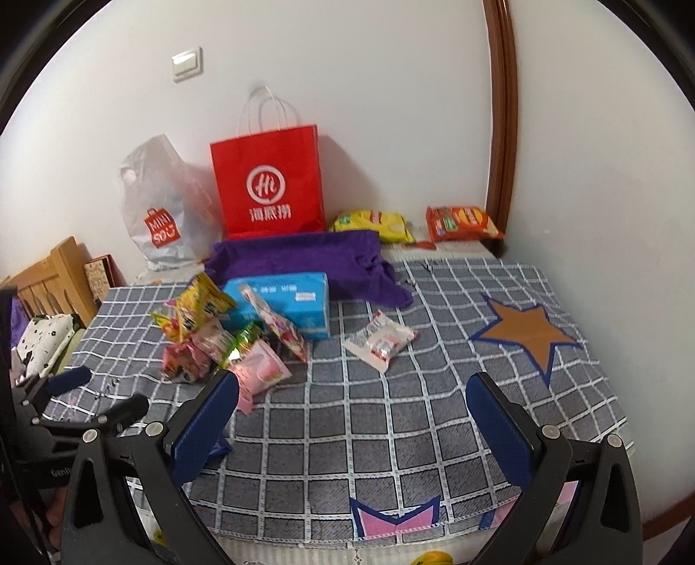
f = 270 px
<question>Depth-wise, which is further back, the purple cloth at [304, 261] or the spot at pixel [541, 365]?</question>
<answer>purple cloth at [304, 261]</answer>
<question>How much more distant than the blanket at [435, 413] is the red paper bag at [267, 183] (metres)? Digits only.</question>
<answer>0.265</answer>
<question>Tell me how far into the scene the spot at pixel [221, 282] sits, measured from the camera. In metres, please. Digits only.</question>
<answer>0.469</answer>
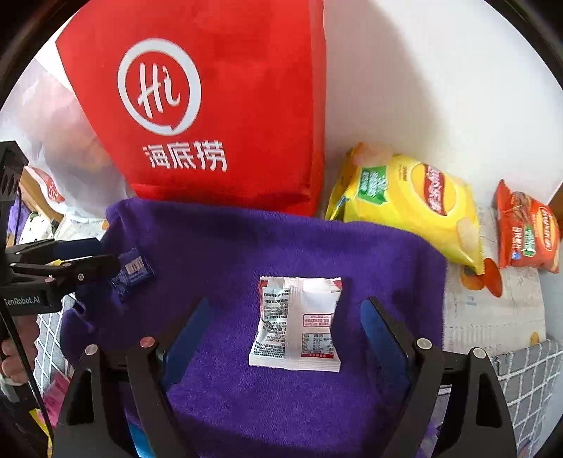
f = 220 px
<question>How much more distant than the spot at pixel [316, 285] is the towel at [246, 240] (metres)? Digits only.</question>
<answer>0.032</answer>
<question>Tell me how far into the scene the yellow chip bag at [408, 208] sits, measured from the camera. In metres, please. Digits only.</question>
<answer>0.175</answer>
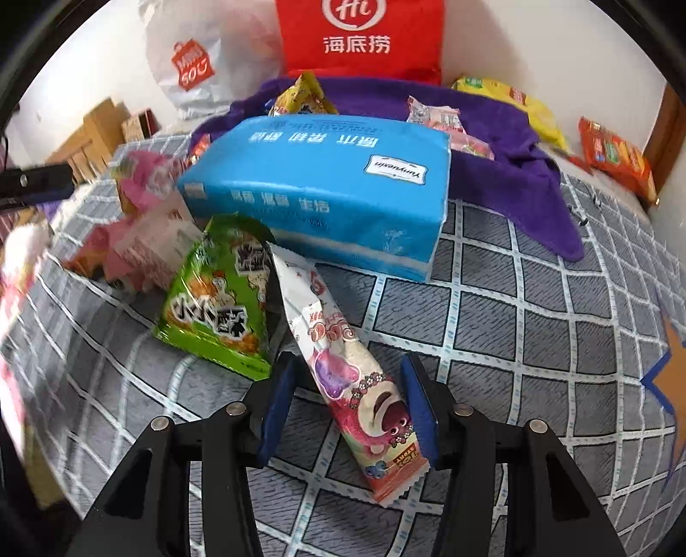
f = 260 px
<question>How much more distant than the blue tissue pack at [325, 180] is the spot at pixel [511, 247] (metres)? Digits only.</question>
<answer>0.045</answer>
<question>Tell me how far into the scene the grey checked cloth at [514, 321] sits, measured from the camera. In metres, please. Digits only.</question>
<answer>0.127</answer>
